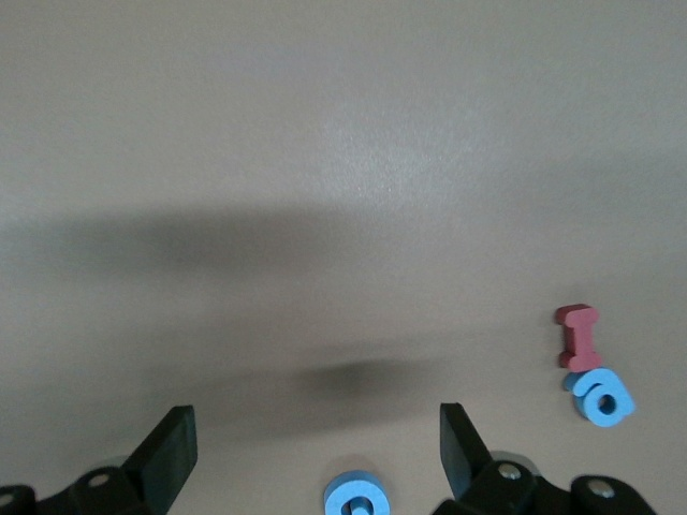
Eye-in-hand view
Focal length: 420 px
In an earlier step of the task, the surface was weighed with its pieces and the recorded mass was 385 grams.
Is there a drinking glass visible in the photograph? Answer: No, there is not.
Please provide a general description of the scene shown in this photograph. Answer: The photograph shows a plain, pale grey surface with soft shadows and a faint patch of reflected light. A few small coloured pieces shaped like letters or numerals lie towards the right and along the bottom edge. Two dark gripper fingers extend into view from the lower corners.
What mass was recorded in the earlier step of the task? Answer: 385 grams
Along the hand's own axes, what displacement gets it to the blue letter located at (356, 499)? (Unit: millimeters) Answer in JSON. Positive means right and down and forward. Answer: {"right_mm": 17, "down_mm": 68, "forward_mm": 39}
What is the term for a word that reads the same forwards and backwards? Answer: A palindrome
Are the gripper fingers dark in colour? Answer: Yes, the gripper fingers are black.
